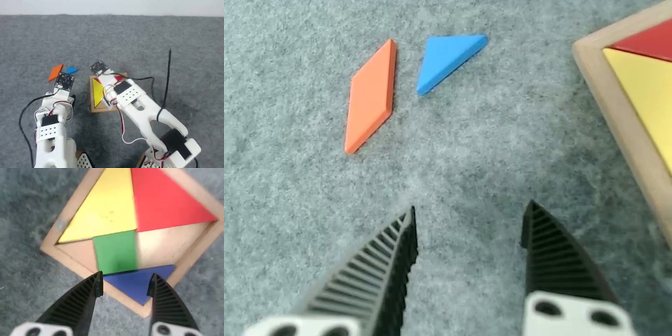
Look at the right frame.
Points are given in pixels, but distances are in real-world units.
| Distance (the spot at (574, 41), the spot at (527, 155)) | 6.6 centimeters |
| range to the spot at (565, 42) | 17.2 centimeters |
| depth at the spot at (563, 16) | 17.6 centimeters |
